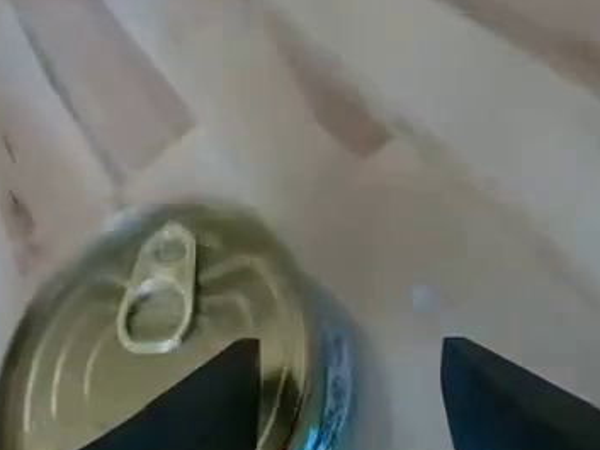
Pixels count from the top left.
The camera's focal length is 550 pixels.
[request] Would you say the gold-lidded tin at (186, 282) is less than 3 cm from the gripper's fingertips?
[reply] no
